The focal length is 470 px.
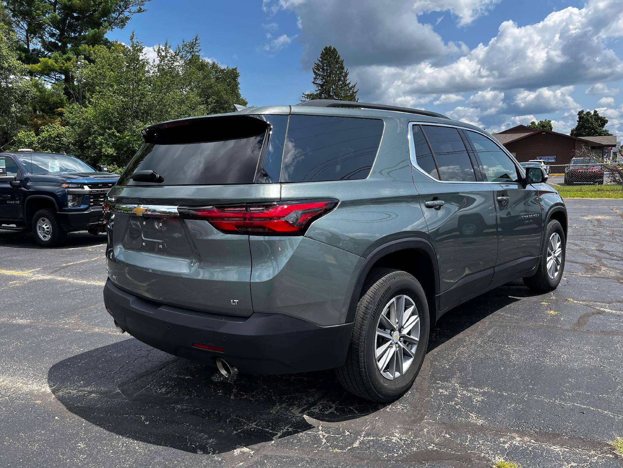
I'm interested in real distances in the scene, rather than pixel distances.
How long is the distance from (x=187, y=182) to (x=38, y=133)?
3298cm

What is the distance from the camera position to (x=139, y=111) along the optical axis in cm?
1895

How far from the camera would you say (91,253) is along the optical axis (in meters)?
8.68

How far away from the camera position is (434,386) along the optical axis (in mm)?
3205

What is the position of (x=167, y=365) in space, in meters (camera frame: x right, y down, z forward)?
(-1.14, 1.03, 3.66)

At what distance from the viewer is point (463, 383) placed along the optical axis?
324cm

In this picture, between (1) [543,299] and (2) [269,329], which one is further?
(1) [543,299]

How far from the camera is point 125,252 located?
3.01 m

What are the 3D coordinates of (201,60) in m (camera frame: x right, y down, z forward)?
(-15.75, -24.82, 66.75)

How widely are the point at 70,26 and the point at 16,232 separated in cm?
3051

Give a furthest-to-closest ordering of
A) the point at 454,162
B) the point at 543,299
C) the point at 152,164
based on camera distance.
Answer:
the point at 543,299 → the point at 454,162 → the point at 152,164

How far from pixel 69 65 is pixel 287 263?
3626 centimetres

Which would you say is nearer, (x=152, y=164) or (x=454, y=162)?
(x=152, y=164)

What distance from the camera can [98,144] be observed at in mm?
19062

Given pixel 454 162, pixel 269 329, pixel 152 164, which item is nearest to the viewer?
pixel 269 329

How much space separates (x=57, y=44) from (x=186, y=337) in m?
41.6

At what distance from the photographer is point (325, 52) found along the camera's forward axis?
219 feet

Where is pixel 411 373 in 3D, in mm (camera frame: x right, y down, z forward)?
(664, 925, 3090)

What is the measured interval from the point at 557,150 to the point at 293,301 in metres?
60.5

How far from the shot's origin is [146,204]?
9.07 feet

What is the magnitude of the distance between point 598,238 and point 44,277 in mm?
9997

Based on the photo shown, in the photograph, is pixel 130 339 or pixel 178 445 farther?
pixel 130 339

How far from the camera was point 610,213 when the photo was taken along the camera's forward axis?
541 inches
